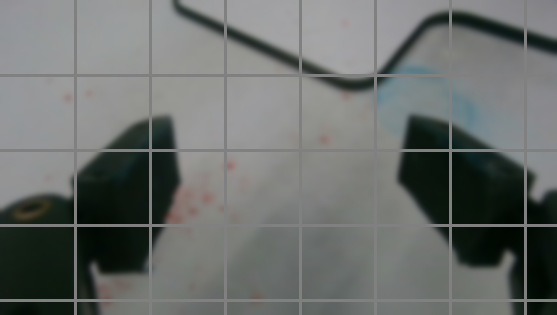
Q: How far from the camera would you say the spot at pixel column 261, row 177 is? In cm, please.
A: 14.0
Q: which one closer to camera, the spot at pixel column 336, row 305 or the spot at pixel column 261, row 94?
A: spot at pixel column 336, row 305
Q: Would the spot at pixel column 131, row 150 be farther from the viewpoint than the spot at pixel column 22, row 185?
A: no
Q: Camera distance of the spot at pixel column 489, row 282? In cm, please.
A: 11.1
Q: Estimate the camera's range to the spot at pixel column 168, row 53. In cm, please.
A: 19.1
